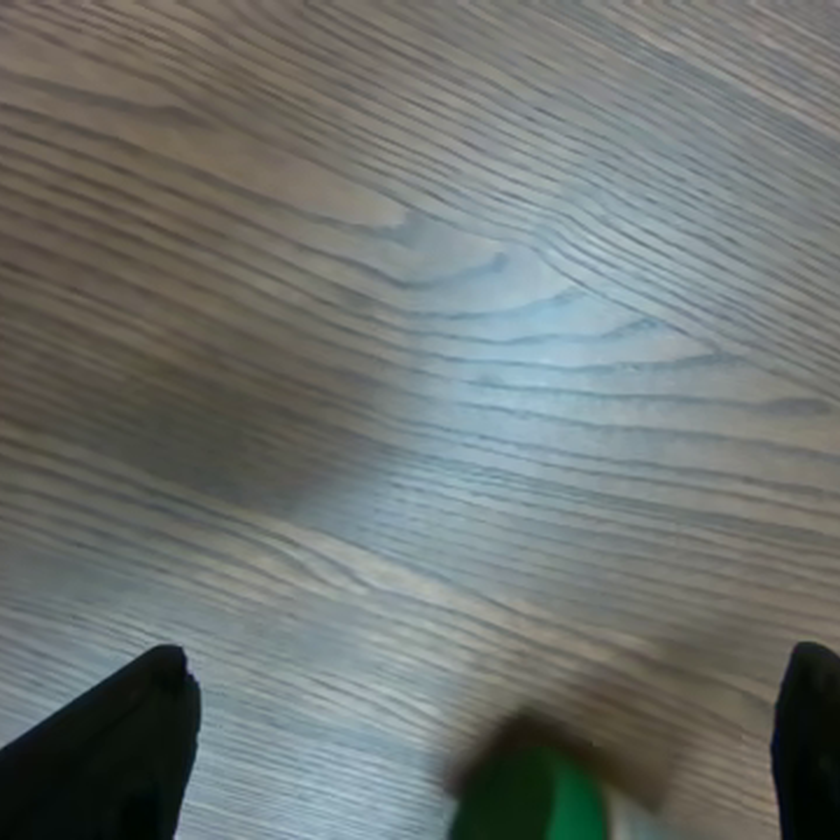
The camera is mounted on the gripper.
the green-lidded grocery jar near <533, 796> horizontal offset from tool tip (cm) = 3.2 right
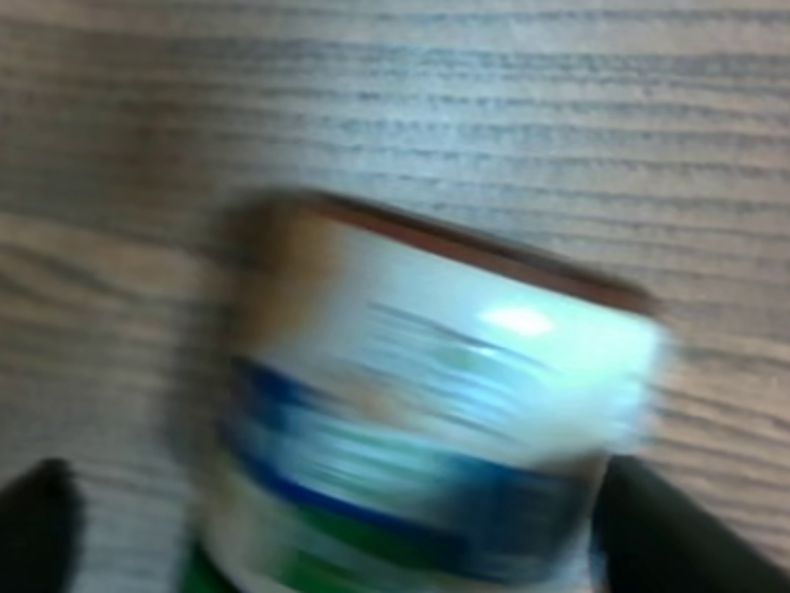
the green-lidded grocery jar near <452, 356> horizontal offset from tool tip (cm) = 2.1 right
